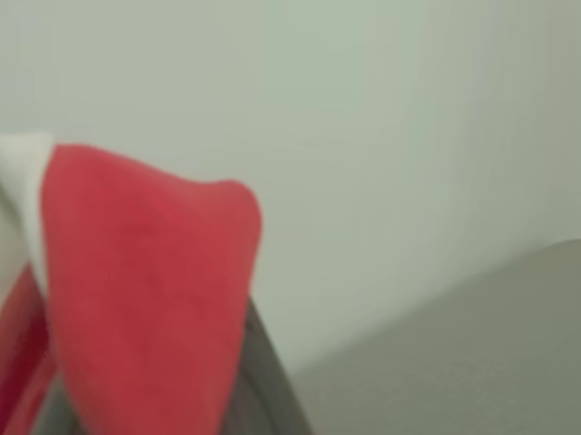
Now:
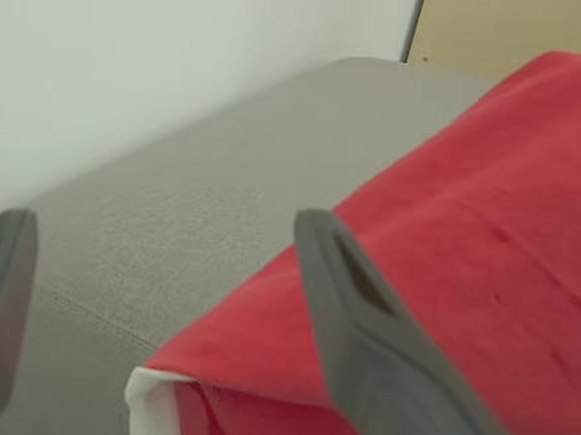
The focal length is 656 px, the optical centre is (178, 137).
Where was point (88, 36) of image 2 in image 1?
[303, 243]
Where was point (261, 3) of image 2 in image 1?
[462, 195]
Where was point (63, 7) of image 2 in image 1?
[281, 221]
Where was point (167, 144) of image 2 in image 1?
[382, 340]
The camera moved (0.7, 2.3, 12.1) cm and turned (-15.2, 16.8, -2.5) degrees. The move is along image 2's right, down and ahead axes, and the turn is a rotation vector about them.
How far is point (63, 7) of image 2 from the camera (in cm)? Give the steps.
Same point in image 1: (281, 221)
Lens distortion: small
Without the rotation = (281, 221) rotated by (15.2, -16.8, 2.5) degrees = (86, 45)
Parallax in y = 45 - 7 = 38 px
Pixels from centre = 45 - 137 = -92 px
Depth = (focal length * move down - pixels from centre * move ahead) / parallax = (656 * 2.3 - (-92) * 12.1) / 38 = (1508.8 - (-1113.2)) / 38 = 2622 / 38 = 69.0 cm
